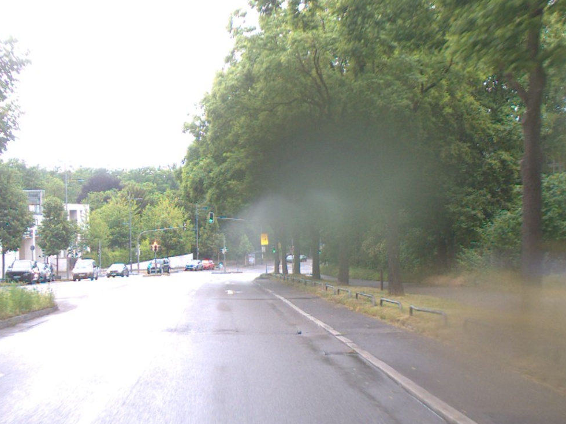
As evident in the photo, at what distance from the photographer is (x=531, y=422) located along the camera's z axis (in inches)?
320

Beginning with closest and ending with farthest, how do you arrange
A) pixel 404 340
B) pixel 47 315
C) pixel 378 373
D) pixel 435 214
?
pixel 378 373 → pixel 404 340 → pixel 47 315 → pixel 435 214

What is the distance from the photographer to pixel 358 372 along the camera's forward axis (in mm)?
12205

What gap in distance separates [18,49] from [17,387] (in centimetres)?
1064

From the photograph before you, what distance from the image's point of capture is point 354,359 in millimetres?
13586

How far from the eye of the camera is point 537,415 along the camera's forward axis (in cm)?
848

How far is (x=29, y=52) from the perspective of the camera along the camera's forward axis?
19.7 m

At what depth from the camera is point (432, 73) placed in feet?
89.0

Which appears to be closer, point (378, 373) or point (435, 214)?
point (378, 373)

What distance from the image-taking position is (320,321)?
21511mm

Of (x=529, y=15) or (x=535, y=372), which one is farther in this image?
(x=535, y=372)

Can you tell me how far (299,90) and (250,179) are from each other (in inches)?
450

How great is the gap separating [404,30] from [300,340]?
5.52m

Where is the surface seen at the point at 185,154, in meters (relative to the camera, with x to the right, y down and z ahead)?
(-5.15, -2.87, 49.04)

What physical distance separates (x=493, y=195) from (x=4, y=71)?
25.1 meters

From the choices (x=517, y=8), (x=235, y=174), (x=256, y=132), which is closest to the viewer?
(x=517, y=8)

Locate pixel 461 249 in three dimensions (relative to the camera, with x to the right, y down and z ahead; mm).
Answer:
(7354, 1487, 38998)

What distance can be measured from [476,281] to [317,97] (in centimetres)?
1208

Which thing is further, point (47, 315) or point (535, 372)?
point (47, 315)

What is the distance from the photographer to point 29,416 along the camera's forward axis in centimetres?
869

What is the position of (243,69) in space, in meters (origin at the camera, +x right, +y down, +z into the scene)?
(-1.17, -4.02, 27.64)

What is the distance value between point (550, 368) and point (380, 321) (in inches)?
378

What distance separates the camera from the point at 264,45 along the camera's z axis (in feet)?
85.3
